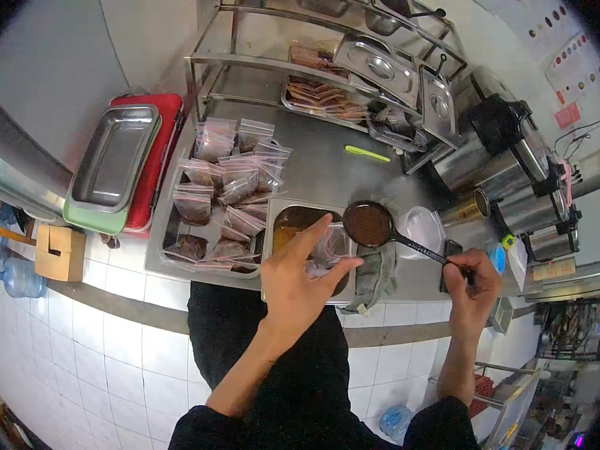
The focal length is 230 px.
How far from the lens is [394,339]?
4.526 ft

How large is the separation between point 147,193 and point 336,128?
541mm

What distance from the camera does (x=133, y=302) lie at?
99.4 cm

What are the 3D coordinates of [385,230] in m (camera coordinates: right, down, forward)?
(0.079, 0.004, 0.202)

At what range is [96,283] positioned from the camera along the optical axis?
922 millimetres

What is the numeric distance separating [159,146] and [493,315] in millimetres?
2344

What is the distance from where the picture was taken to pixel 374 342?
1.34 meters

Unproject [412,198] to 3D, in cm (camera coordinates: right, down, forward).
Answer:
(31.2, -7.4, 58.5)

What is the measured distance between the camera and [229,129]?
43.9 centimetres

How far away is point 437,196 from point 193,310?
0.71 m

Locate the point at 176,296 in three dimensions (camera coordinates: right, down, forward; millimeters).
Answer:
(-681, 394, 1098)

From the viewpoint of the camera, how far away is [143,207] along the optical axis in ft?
1.33

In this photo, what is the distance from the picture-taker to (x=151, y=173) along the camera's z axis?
410 millimetres

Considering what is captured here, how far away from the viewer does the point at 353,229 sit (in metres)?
0.20

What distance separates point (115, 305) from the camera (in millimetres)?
957
